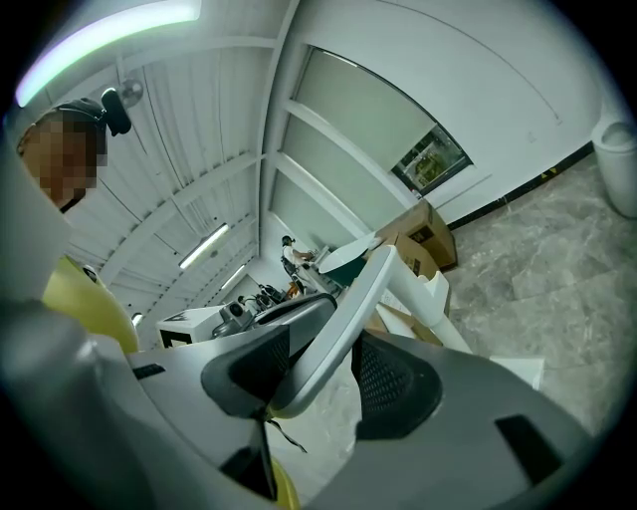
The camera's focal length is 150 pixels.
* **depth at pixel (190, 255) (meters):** 2.16
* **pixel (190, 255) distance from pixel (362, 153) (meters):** 3.03
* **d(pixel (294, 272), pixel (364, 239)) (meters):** 1.51
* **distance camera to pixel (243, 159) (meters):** 2.02
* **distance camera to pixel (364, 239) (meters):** 2.14
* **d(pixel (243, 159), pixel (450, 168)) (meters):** 2.81
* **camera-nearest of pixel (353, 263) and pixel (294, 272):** pixel (353, 263)
